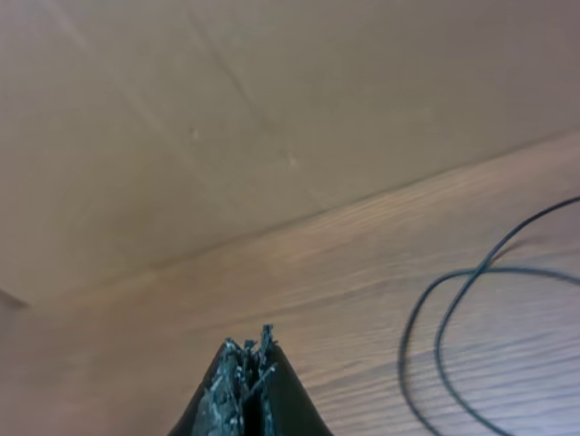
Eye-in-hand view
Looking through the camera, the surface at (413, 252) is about fifty-six centimetres away.
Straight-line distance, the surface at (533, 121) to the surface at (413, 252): twenty-three centimetres.
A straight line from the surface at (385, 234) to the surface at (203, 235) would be thirty-three centimetres long.
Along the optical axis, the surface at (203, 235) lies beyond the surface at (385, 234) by fifteen centimetres.
